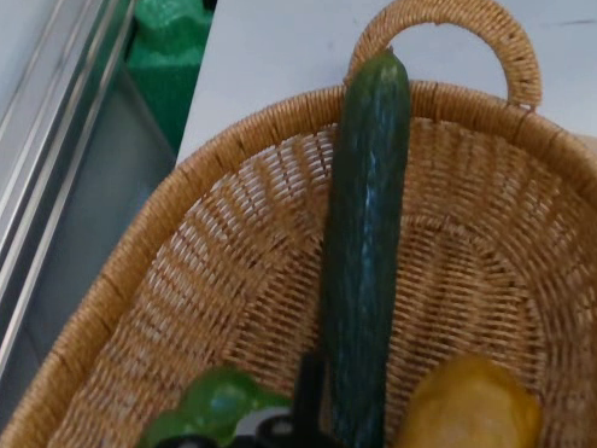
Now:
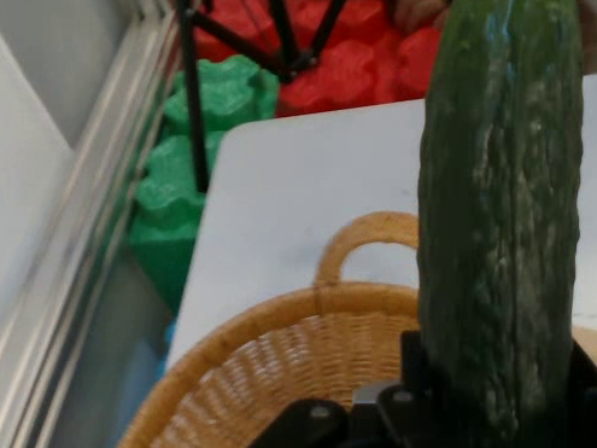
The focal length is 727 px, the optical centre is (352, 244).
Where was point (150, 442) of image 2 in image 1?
[153, 249]
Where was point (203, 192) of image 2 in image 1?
[210, 10]
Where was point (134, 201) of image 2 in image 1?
[134, 19]
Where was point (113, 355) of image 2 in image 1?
[113, 193]
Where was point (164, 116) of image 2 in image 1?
out of view
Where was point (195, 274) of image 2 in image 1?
[204, 91]
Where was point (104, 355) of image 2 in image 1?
[102, 191]
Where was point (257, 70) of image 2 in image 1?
out of view
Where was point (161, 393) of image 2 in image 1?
[165, 194]
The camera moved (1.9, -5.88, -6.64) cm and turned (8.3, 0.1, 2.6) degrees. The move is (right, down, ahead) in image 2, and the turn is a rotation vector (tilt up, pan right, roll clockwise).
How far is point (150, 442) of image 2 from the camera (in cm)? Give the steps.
Same point in image 1: (153, 249)
Lens distortion: small
With the camera's turn undone = (153, 249) rotated by (-8.3, -0.1, -2.6) degrees = (152, 364)
Parallax in y = 364 - 442 = -78 px
Pixels from centre = 364 - 244 = 120 px
Depth = (focal length * move down - pixels from centre * move ahead) / parallax = (727 * (-5.88) - 120 * (-6.64)) / (-78) = (-4274.76 - (-796.8)) / (-78) = -3477.96 / (-78) = 44.6 cm
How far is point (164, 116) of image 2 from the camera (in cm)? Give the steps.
Same point in image 1: out of view, so can't triangulate
Depth ~ 91.8 cm
